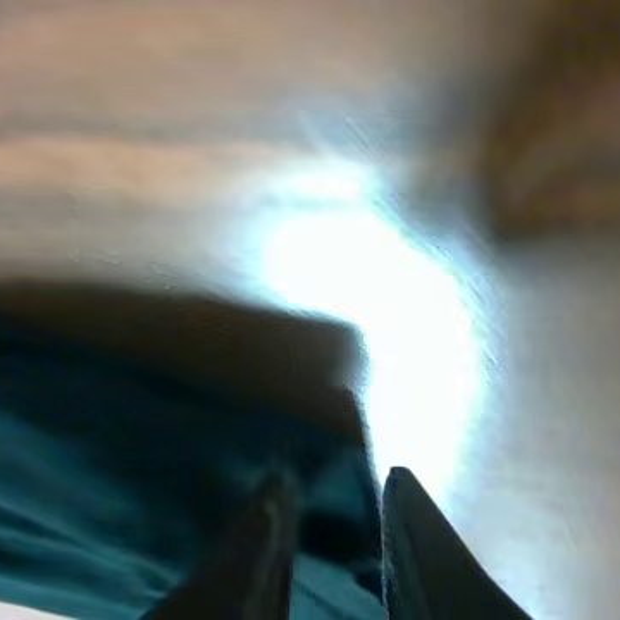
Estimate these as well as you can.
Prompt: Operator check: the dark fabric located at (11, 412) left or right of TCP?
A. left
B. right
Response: A

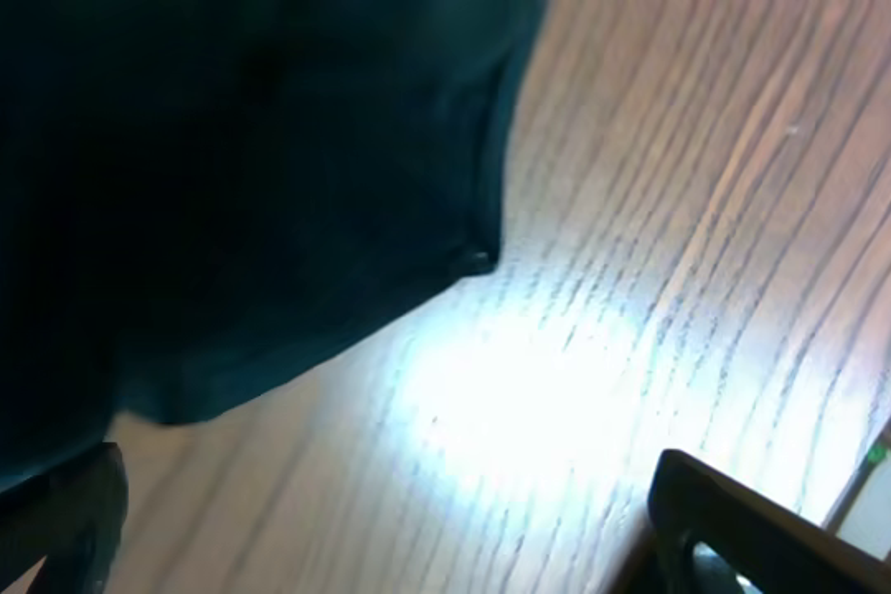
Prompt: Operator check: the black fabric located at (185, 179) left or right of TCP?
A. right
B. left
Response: B

